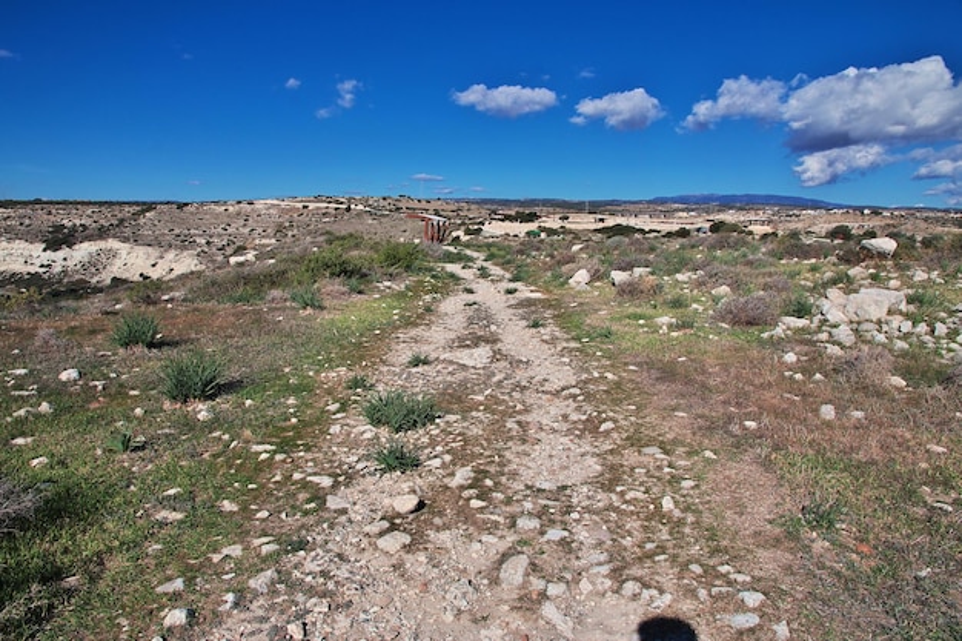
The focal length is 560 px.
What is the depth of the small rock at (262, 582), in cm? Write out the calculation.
Endpoints: (274, 569), (257, 593)
True span ≈ 18.0 cm
Apparent span = sqrt((274 - 257)^2 + (593 - 569)^2) = 29 px
Distance from the camera = focal length * true span / apparent span = 560 * 18.0 / 29 = 347.6 cm
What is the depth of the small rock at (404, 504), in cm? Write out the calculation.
Endpoints: (391, 506), (422, 501)
True span ≈ 25.0 cm
Apparent span = sqrt((422 - 391)^2 + (506 - 501)^2) = 31 px
Distance from the camera = focal length * true span / apparent span = 560 * 25.0 / 31 = 451.6 cm
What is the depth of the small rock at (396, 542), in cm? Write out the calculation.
Endpoints: (380, 549), (407, 533)
True span ≈ 22.0 cm
Apparent span = sqrt((407 - 380)^2 + (549 - 533)^2) = 31 px
Distance from the camera = focal length * true span / apparent span = 560 * 22.0 / 31 = 397.4 cm
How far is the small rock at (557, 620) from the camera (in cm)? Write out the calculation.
Endpoints: (541, 606), (573, 635)
True span ≈ 24.6 cm
Apparent span = sqrt((573 - 541)^2 + (635 - 606)^2) = 43 px
Distance from the camera = focal length * true span / apparent span = 560 * 24.6 / 43 = 320.4 cm
